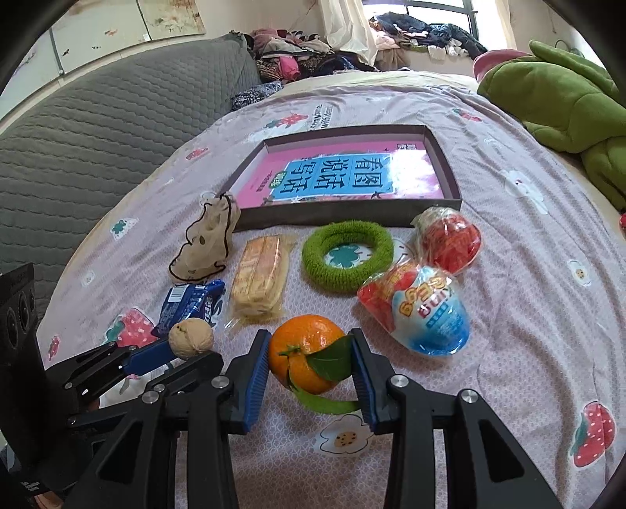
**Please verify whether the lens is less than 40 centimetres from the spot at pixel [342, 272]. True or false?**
true

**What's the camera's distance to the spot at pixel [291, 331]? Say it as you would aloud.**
ten centimetres

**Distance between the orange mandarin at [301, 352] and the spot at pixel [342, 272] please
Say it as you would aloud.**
nine centimetres

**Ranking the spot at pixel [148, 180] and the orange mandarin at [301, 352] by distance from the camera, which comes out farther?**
the spot at pixel [148, 180]

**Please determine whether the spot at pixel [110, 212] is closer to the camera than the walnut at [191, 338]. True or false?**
false

